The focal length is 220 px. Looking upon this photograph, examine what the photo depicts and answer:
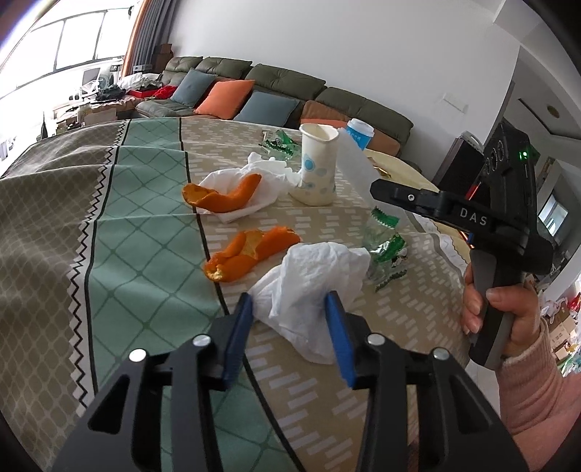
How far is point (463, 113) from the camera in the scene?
1075 millimetres

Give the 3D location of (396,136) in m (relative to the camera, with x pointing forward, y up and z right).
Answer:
(1.270, 0.704, 0.704)

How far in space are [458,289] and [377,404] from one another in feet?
0.794

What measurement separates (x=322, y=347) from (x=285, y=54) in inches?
86.14

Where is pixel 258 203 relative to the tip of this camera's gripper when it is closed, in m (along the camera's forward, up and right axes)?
(0.051, 0.066, -0.027)

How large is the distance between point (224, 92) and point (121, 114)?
3.553 ft

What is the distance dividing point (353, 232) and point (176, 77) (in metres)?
2.766

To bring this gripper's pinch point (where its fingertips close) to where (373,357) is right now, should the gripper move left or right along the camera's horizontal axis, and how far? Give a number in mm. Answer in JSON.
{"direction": "right", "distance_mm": 29}

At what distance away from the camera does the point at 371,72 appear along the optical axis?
1.258 meters

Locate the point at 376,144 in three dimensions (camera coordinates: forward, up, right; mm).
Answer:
(1256, 614, 540)

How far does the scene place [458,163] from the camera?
108.4 centimetres

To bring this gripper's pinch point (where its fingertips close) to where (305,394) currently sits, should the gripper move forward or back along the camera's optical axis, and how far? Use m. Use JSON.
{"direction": "back", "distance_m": 0.035}

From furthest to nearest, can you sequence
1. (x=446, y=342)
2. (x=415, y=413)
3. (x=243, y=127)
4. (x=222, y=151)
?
1. (x=243, y=127)
2. (x=222, y=151)
3. (x=446, y=342)
4. (x=415, y=413)

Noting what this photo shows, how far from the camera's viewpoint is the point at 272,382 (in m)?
0.096

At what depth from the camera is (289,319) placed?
0.108 meters

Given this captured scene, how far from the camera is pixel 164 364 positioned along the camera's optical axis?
0.062m

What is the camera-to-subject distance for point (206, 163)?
0.225 meters

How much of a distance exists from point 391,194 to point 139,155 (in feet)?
0.838

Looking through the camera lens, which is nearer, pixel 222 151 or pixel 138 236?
pixel 138 236

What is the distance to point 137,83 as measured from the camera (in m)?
1.649

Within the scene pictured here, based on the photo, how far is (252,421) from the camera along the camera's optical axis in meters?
0.078

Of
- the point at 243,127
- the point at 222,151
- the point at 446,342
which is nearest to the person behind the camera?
the point at 446,342

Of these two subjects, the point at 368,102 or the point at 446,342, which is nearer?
the point at 446,342

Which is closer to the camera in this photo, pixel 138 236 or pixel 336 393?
pixel 336 393

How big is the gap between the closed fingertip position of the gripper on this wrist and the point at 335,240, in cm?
8.7

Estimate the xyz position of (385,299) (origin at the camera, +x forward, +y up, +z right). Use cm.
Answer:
(16.3, -4.6, 7.4)

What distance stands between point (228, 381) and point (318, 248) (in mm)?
80
